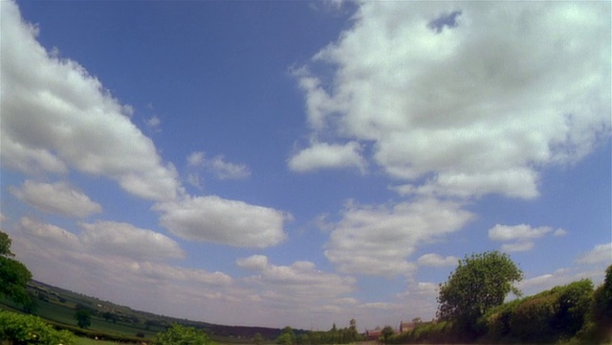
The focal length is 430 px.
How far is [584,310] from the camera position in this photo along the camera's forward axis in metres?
25.9

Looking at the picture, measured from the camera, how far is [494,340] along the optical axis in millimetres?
36406

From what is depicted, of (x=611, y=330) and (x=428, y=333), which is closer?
(x=611, y=330)

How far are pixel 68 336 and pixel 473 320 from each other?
124 ft

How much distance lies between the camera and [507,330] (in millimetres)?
35312

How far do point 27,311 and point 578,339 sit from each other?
5931 centimetres

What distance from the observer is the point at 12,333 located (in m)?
19.8

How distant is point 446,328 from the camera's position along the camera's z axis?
47375mm

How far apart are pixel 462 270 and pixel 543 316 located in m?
26.1

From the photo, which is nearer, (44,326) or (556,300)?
(44,326)

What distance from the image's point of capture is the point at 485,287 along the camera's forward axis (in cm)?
5078

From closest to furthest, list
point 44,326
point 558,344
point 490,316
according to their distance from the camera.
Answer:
1. point 44,326
2. point 558,344
3. point 490,316

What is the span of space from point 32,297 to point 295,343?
41050mm

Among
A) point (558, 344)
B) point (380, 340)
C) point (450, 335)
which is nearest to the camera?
point (558, 344)

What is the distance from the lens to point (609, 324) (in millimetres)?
23094

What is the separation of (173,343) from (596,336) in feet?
73.1

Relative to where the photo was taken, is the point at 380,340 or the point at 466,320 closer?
the point at 466,320

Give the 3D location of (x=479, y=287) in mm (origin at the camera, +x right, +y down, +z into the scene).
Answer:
(20764, 13785, 51625)

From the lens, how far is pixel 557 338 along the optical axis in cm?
2744

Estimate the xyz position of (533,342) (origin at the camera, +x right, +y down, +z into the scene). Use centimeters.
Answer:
(1600, 1196, 3041)

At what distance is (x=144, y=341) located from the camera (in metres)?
48.0

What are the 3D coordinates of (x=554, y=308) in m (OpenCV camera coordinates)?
(16.40, 8.94, 28.52)

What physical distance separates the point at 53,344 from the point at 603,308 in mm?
28334
